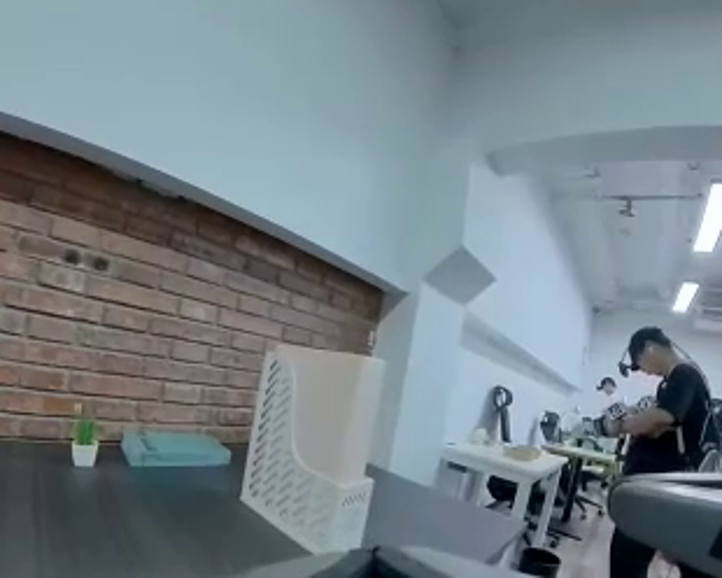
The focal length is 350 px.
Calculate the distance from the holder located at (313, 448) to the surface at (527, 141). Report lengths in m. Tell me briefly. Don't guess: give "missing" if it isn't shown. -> The Euclidean distance from the holder located at (313, 448) to the surface at (527, 141) measures 1.53 m.
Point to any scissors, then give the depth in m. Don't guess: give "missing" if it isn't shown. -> missing
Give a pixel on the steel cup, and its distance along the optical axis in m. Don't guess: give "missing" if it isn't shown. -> missing
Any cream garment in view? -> nope
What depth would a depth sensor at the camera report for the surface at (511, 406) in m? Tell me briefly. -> In camera coordinates, the surface at (511, 406) has a depth of 2.91 m.
